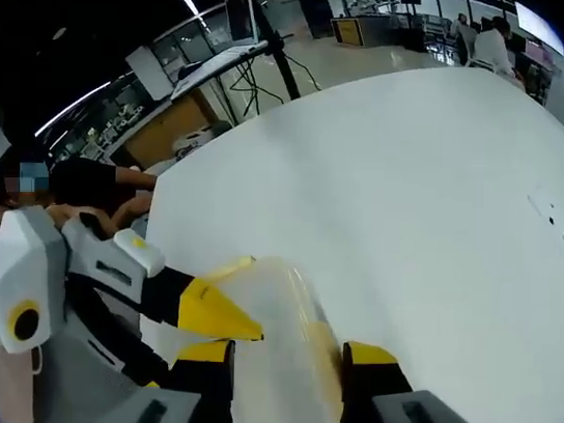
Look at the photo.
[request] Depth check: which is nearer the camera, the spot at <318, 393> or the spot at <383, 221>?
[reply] the spot at <318, 393>
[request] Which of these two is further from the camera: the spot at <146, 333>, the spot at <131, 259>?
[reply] the spot at <146, 333>
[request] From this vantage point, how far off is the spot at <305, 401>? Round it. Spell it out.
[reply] thirteen centimetres
